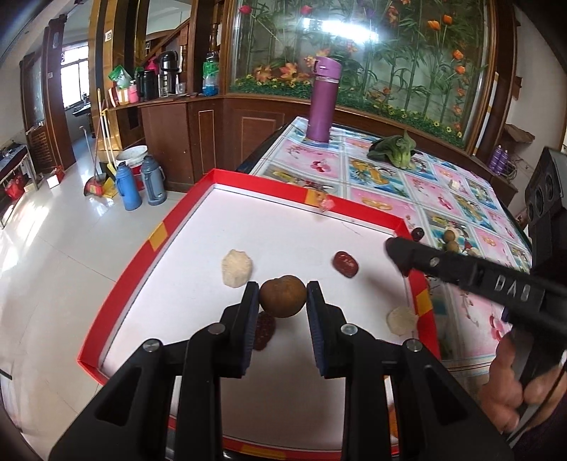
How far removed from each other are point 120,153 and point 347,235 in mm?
1954

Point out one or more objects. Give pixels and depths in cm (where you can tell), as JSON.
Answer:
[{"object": "red-rimmed tray", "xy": [117, 280]}, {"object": "brown longan", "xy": [282, 297], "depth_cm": 10.8}]

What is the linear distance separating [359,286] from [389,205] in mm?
192

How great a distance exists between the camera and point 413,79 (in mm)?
950

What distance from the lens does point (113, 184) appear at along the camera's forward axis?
149.6 centimetres

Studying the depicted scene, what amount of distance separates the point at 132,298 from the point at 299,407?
154 mm

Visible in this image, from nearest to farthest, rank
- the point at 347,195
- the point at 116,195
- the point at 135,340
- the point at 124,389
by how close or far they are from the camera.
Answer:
the point at 124,389 < the point at 135,340 < the point at 347,195 < the point at 116,195

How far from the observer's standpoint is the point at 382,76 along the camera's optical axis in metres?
0.997

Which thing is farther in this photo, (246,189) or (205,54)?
(205,54)

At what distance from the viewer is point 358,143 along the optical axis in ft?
1.792

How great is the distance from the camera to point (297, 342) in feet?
0.493

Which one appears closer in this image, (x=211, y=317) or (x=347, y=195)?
(x=211, y=317)

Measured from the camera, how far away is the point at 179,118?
1.147 m

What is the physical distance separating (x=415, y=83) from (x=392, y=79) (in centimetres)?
16.7

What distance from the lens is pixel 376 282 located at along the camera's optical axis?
206 mm

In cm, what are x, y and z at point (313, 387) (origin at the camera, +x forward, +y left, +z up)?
(12.5, -2.3, -10.9)

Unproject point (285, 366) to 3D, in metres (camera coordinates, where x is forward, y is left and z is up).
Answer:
(0.135, -0.003, -0.095)

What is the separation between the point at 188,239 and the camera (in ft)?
0.682
